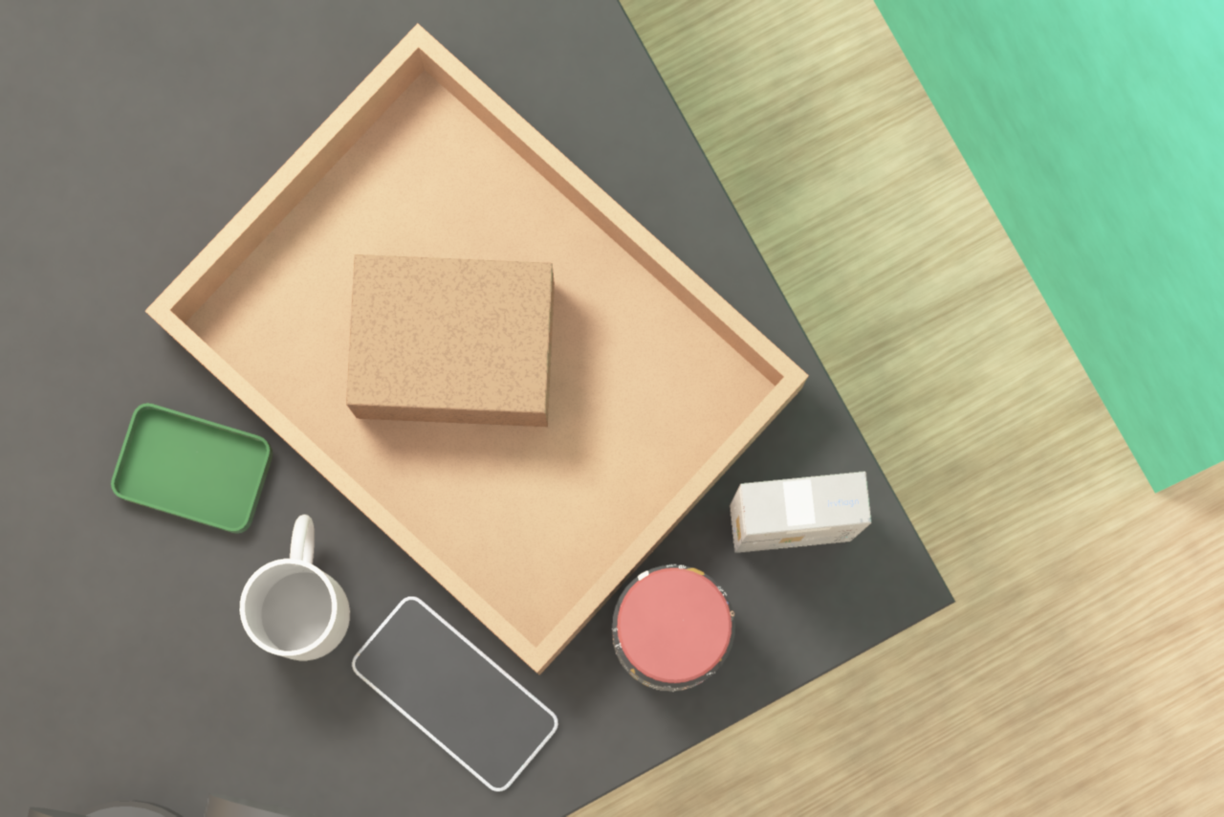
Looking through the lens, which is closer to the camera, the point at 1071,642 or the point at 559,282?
the point at 559,282

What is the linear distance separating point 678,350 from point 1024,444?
2.679 feet

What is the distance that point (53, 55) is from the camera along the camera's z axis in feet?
7.233

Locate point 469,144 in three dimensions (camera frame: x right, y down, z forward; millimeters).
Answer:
(-112, -206, 2194)

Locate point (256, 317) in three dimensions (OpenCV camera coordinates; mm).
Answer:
(-276, -71, 2177)

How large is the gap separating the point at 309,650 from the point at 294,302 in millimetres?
293

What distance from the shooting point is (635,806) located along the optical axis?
2848 mm

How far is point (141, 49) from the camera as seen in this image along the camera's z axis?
2206mm

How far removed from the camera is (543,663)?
6.799ft

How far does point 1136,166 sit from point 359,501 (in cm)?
73.4

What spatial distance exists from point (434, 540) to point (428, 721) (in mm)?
139

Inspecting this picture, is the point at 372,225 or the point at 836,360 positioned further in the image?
the point at 836,360

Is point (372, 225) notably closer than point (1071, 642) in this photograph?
Yes

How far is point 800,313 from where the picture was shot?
2.911 meters

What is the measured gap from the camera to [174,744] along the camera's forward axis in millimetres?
2139

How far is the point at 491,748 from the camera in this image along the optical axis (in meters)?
2.131

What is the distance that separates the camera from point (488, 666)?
2138 mm
